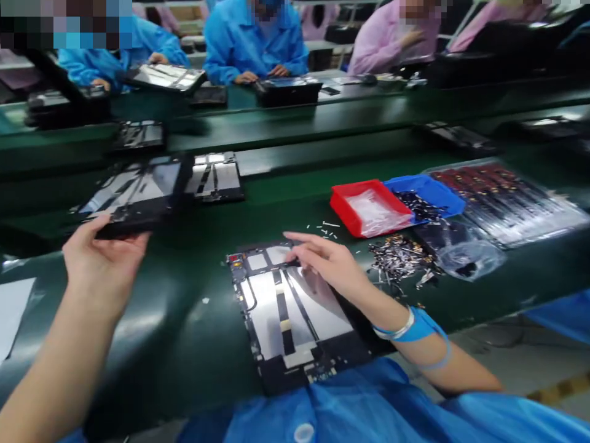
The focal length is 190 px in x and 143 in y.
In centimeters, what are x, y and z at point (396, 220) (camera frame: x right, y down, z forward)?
(18.0, -0.2, 36.9)

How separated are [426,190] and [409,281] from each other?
0.270 meters

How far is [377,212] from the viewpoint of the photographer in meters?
0.414

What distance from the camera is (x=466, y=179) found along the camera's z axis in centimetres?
50.9

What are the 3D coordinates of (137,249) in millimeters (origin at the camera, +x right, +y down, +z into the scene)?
(-211, 49, 233)

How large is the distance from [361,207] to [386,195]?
54 millimetres

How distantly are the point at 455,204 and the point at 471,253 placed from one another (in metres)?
0.142

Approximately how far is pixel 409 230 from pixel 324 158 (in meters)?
0.343

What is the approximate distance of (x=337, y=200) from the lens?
0.402 meters

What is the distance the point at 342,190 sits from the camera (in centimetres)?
39.9

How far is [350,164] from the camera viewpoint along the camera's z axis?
0.537m

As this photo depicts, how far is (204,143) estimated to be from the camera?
2.191 feet

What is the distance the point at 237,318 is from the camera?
0.275 meters

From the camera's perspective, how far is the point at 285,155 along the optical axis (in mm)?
590

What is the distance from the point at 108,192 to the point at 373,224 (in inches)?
17.48

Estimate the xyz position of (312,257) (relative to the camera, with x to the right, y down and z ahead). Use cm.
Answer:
(2.1, 6.2, 25.1)

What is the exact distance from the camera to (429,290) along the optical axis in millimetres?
361
